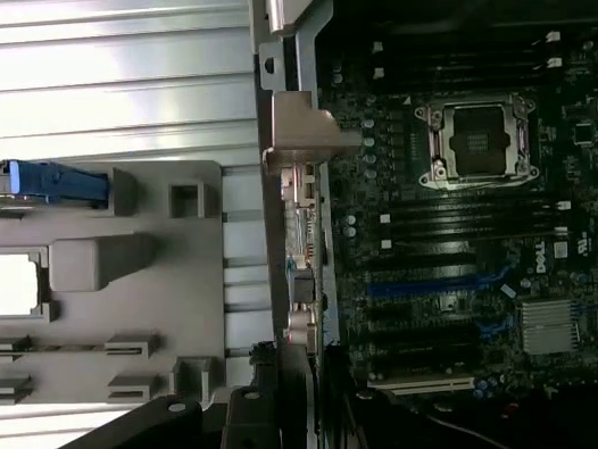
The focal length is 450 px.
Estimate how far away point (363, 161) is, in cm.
36.7
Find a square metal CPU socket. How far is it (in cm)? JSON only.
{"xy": [476, 133], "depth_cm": 36.6}
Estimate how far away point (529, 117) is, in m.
0.370
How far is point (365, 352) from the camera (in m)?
0.374
